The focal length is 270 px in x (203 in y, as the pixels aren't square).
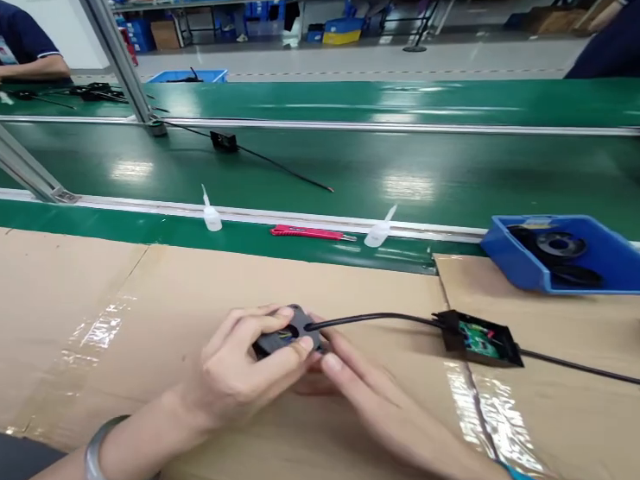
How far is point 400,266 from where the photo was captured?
436 mm

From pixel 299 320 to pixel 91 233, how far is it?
1.363ft

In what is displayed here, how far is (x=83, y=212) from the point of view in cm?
42.2

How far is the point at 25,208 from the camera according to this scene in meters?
0.406

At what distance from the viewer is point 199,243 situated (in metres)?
0.409

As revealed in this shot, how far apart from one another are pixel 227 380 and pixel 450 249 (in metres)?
0.396

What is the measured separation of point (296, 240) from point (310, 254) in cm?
3.6

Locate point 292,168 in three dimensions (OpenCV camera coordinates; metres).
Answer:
(-0.061, -0.214, 0.609)

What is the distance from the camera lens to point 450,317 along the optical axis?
34.8 centimetres

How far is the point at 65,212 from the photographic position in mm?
416

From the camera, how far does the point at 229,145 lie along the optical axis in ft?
1.985

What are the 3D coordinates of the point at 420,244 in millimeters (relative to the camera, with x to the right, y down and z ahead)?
(143, 7, 472)

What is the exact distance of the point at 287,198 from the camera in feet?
2.122

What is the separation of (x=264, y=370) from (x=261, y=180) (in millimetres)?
559

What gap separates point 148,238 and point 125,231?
0.053 m

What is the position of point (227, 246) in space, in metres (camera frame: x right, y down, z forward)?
(-0.143, 0.014, 0.410)

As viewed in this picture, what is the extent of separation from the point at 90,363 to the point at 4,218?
433 millimetres

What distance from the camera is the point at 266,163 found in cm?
62.3
